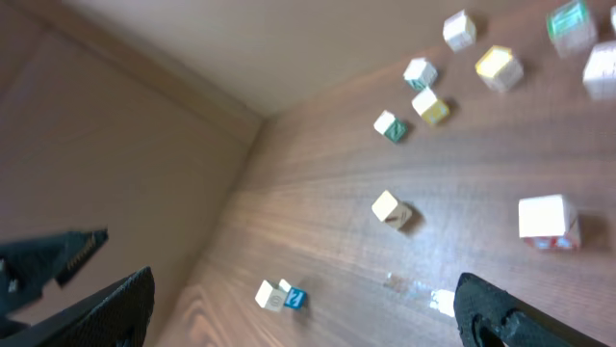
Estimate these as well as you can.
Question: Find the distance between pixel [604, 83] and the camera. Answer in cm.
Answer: 26.2 centimetres

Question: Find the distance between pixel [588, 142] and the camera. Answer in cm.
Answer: 26.5 centimetres

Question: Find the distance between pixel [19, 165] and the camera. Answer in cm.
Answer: 76.7 centimetres

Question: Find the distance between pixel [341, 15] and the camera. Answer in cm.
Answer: 53.3 centimetres

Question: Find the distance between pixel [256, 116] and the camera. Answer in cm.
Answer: 106.1 centimetres

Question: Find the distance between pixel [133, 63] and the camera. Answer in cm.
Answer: 89.5 centimetres

